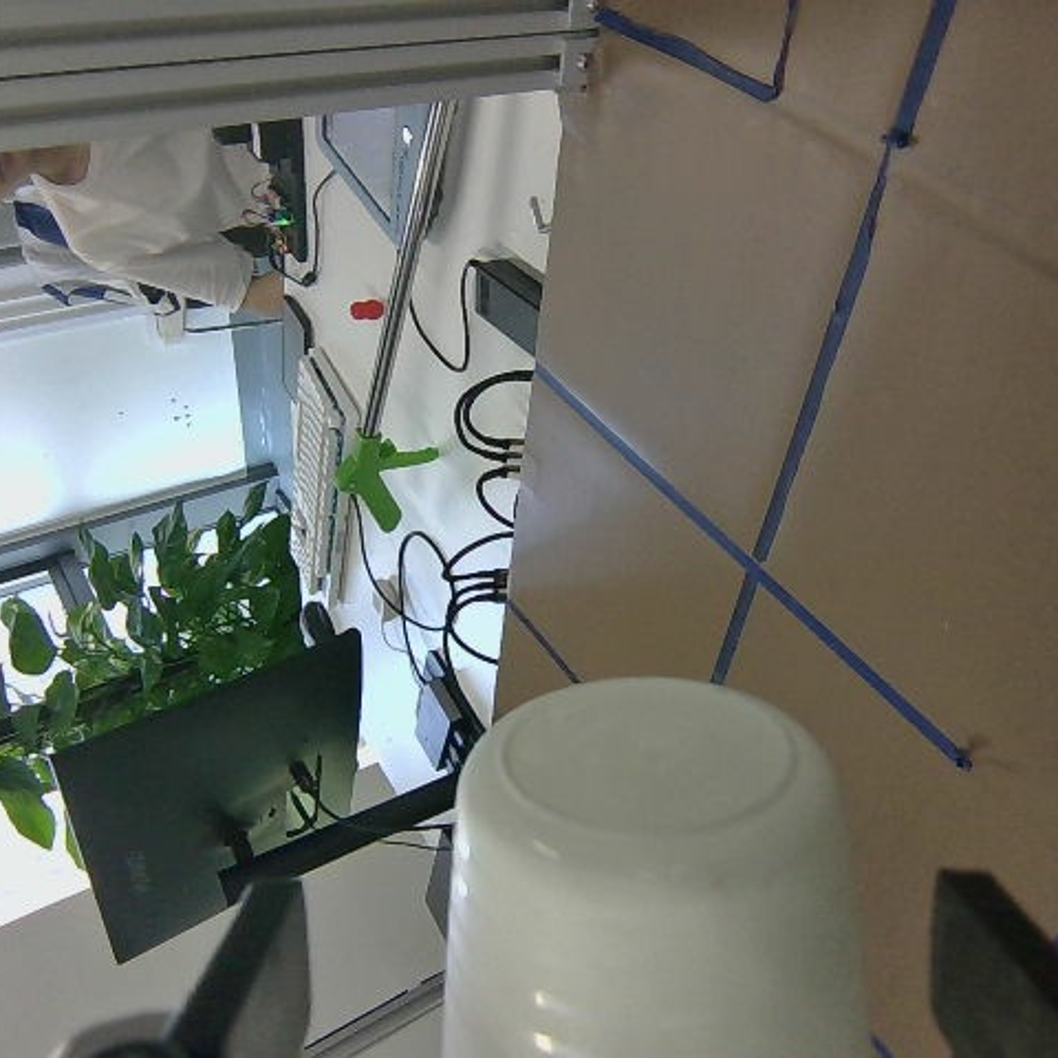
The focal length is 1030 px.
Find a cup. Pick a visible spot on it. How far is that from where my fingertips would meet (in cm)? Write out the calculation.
Where the fingertips would meet: at (613, 898), depth ≈ 16.0 cm
Cup: at (635, 860), depth ≈ 13.4 cm
Forward = object depth − fingertip depth = 13.4 − 16.0 = -2.6 cm
Right of the fingertips ≈ 0.1 cm
Down from the fingertips ≈ -1.4 cm
Total distance = √(forward² + right² + down²) = √((-2.6)² + 0.1² + (-1.4)²) = 3.0 cm
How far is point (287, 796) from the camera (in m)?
1.188
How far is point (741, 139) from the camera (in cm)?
51.2
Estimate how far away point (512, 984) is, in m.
0.141
